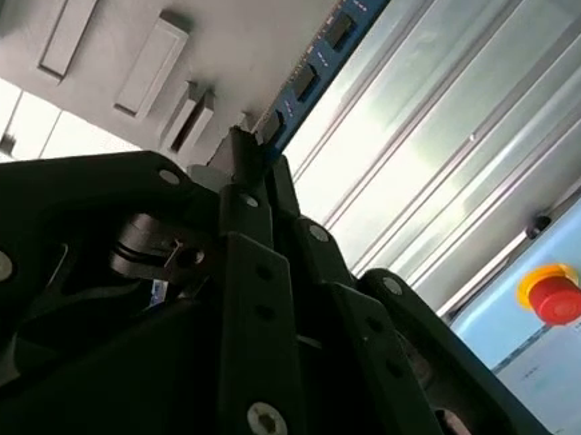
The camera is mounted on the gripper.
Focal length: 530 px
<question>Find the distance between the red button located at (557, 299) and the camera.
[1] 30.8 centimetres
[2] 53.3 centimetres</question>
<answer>1</answer>
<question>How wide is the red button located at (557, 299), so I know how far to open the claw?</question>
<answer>2.9 centimetres</answer>
